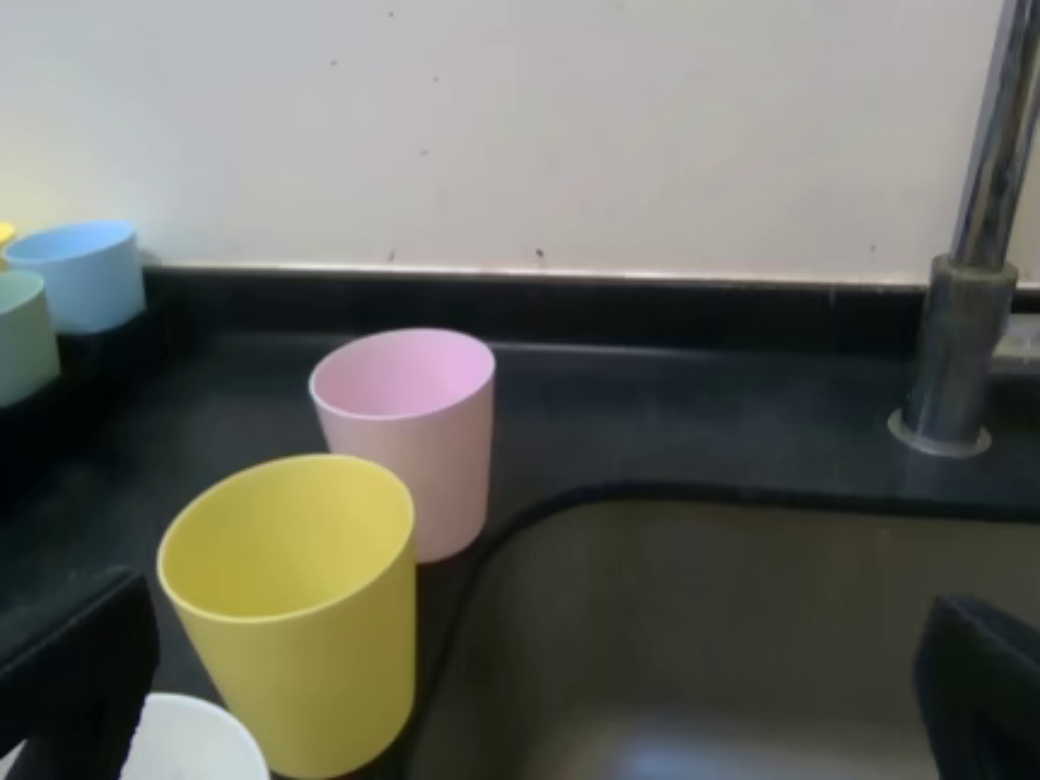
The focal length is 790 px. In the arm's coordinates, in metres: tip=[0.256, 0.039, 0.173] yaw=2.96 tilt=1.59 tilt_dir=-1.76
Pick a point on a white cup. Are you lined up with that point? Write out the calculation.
White cup: at (187, 740)
Spot straight below the gripper: below the image
Gap right in the image ≈ -0.089 m
Gap up in the image ≈ 0.049 m
Image right, in the arm's axes = (cos(yaw), sin(yaw)) = (cos(2.96), sin(2.96)) = (-0.984, 0.181)
Image up, in the arm's axes = (-sin(yaw), cos(yaw)) = (-0.181, -0.984)
Move = gap right × image right + gap up × image up = -0.089 × (-0.984, 0.181) + 0.049 × (-0.181, -0.984) = (0.079, -0.064) m
Goal = tip + move = (0.256, 0.039) + (0.079, -0.064) = (0.335, -0.025) m
Distance to move = √(0.079² + (-0.064)²) = 0.102 m
Lined up (within 0.02 m)? 0.102 ≥ 0.02, so no
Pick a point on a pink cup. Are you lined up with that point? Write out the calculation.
Pink cup: at (409, 431)
Spot straight below the gripper: below the image
Gap right in the image ≈ -0.060 m
Gap up in the image ≈ 0.181 m
Image right, in the arm's axes = (cos(yaw), sin(yaw)) = (cos(2.96), sin(2.96)) = (-0.984, 0.181)
Image up, in the arm's axes = (-sin(yaw), cos(yaw)) = (-0.181, -0.984)
Move = gap right × image right + gap up × image up = -0.060 × (-0.984, 0.181) + 0.181 × (-0.181, -0.984) = (0.026, -0.189) m
Goal = tip + move = (0.256, 0.039) + (0.026, -0.189) = (0.282, -0.150) m
Distance to move = √(0.026² + (-0.189)²) = 0.191 m
Lined up (within 0.02 m)? 0.191 ≥ 0.02, so no
